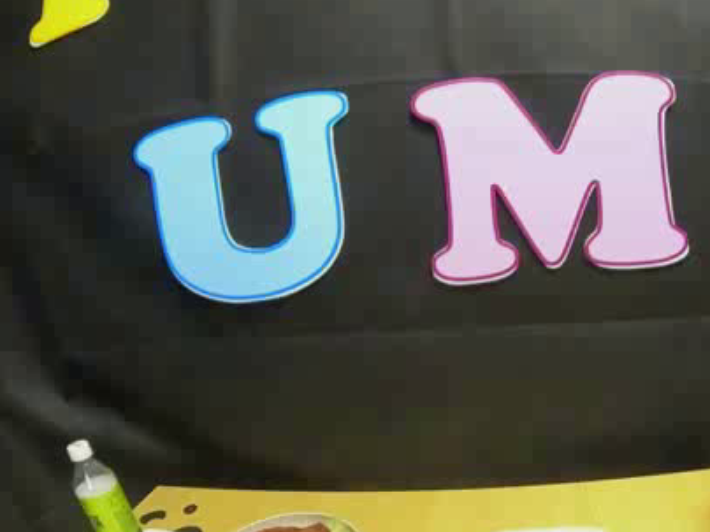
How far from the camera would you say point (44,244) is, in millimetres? 960
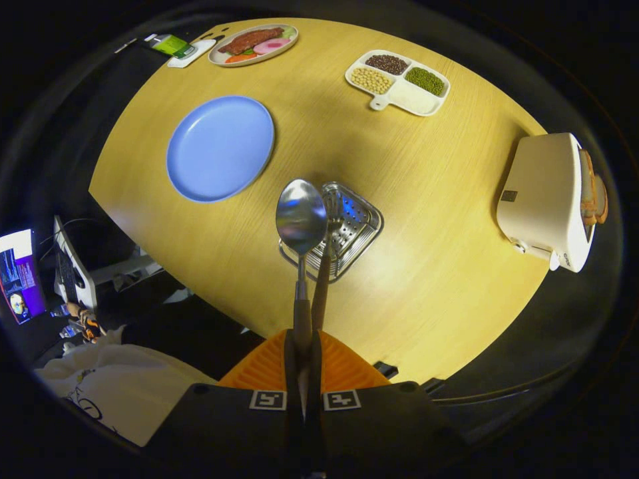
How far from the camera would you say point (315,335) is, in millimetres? 124
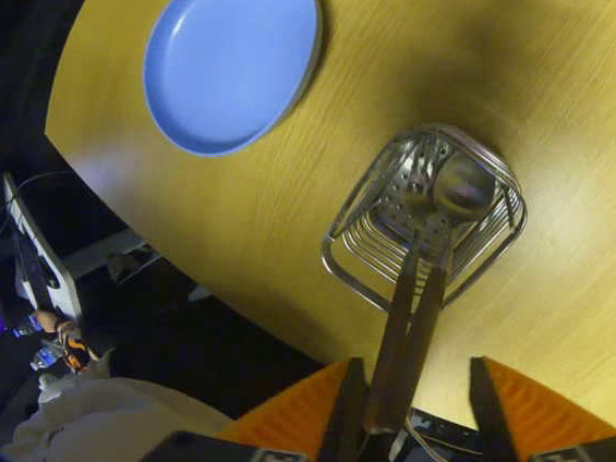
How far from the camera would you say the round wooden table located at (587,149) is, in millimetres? 179
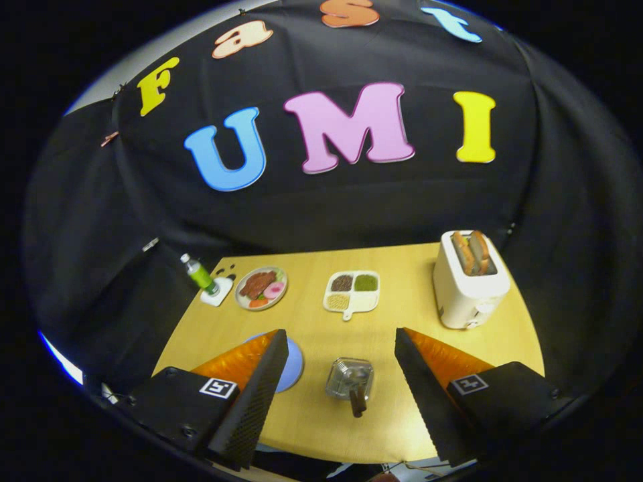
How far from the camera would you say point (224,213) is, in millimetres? 876
